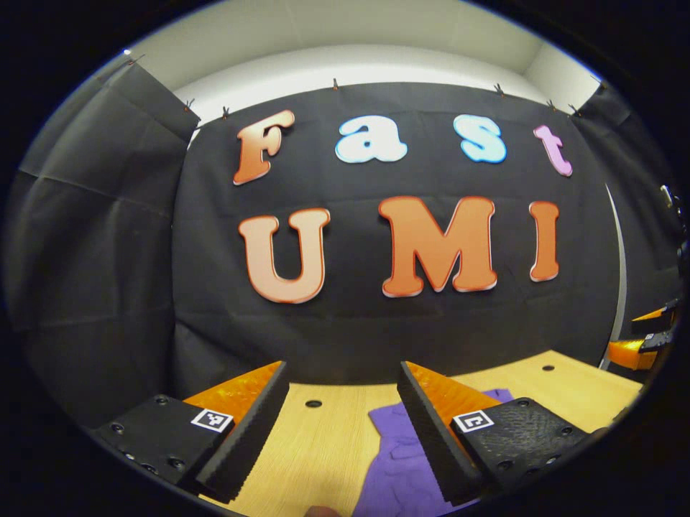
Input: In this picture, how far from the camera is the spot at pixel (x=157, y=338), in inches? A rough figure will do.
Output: Around 24 in.
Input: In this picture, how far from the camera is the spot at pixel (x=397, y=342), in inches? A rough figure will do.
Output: Around 26 in.
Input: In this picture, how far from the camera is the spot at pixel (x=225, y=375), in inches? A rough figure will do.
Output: Around 28 in.
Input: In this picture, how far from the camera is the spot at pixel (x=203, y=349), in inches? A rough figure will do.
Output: Around 29 in.
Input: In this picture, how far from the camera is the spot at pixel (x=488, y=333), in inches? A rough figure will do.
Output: Around 24 in.
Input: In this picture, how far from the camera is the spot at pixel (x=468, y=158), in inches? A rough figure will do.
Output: Around 24 in.
